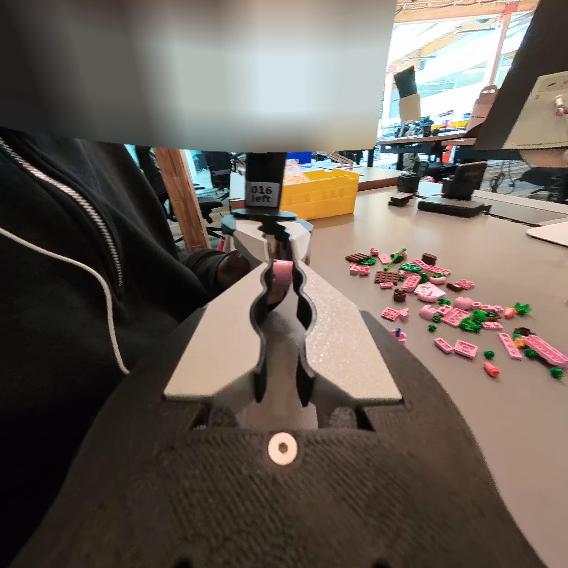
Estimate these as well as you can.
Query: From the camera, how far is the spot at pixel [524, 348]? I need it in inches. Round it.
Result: 9 inches.
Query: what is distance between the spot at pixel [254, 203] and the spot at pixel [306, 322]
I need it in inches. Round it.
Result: ~9 inches
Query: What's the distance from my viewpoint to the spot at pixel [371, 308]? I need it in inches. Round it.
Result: Looks like 12 inches.
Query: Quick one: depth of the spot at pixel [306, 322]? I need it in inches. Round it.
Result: Approximately 4 inches.
